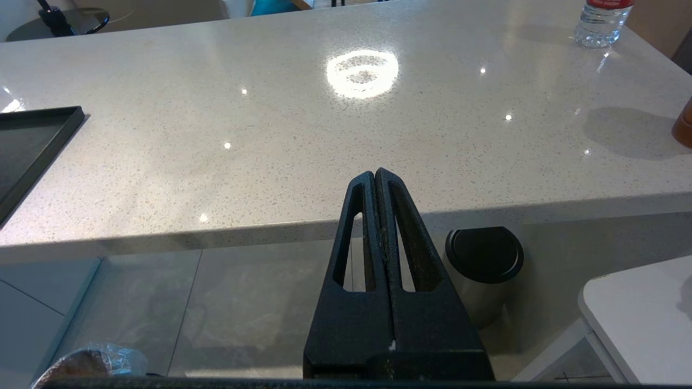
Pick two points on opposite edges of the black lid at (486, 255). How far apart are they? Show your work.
Actual size: about 19.5 cm
Opposite edges: (448, 259), (523, 252)
Size in pixels = sqrt((523 - 448)^2 + (259 - 252)^2) = 75 px
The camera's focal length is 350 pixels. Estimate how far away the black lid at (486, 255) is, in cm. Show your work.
Distance from the camera = focal length * actual size / size in pixels = 350 * 19.5 / 75 = 91.0 cm
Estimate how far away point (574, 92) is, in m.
0.492
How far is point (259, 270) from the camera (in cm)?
127.0
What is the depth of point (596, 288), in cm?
38.3
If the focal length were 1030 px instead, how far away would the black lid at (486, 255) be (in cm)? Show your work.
Distance from the camera = focal length * actual size / size in pixels = 1030 * 19.5 / 75 = 267.8 cm
